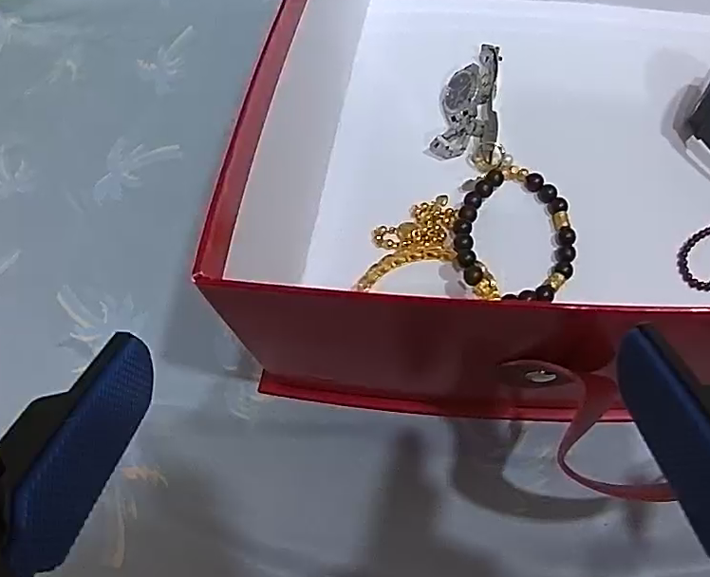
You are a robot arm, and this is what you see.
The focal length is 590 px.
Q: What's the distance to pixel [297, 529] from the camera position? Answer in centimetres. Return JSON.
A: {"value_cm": 20.4}
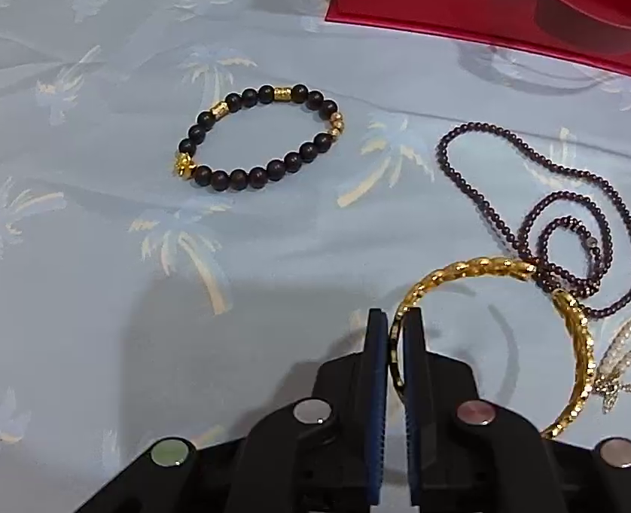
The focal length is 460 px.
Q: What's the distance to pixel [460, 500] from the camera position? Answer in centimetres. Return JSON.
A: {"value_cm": 6.3}
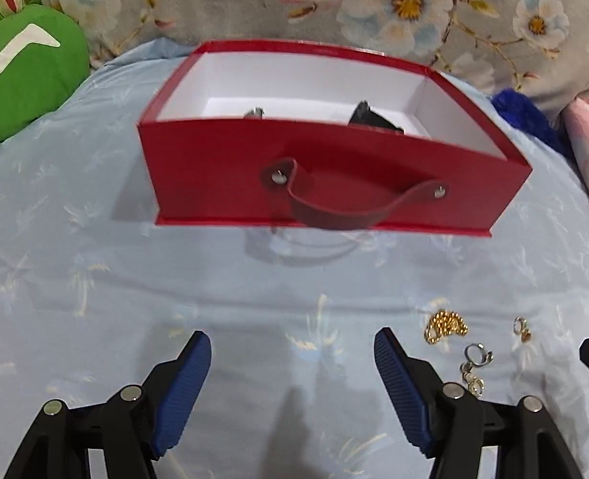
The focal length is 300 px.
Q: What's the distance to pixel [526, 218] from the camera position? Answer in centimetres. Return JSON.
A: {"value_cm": 30.2}
